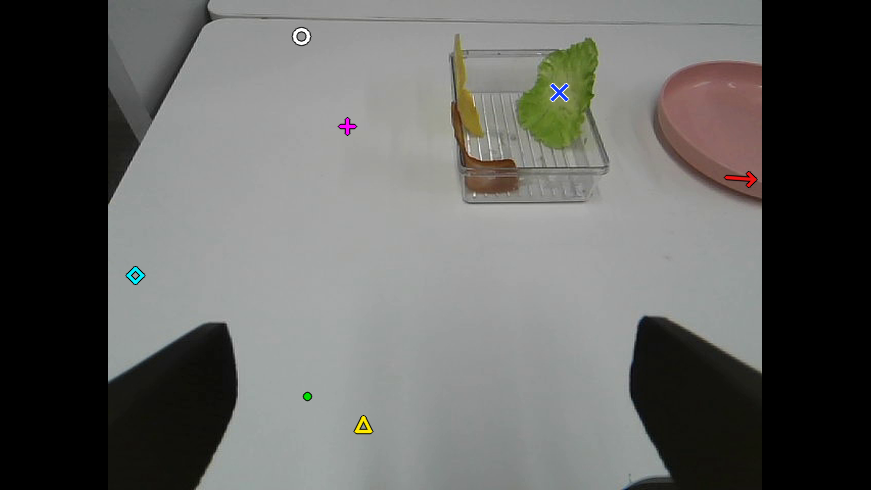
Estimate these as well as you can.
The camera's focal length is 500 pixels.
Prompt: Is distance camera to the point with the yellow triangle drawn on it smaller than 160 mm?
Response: No.

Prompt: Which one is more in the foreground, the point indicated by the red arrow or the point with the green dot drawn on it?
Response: The point with the green dot drawn on it.

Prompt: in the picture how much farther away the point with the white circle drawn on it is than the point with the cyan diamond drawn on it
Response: 239 mm.

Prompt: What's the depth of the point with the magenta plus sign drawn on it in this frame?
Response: 541 mm.

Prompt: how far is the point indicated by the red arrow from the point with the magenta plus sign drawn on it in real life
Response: 395 mm.

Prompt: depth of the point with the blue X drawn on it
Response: 510 mm.

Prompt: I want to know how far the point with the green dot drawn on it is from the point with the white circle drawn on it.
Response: 475 mm.

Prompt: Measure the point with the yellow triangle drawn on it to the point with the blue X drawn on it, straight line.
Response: 361 mm.

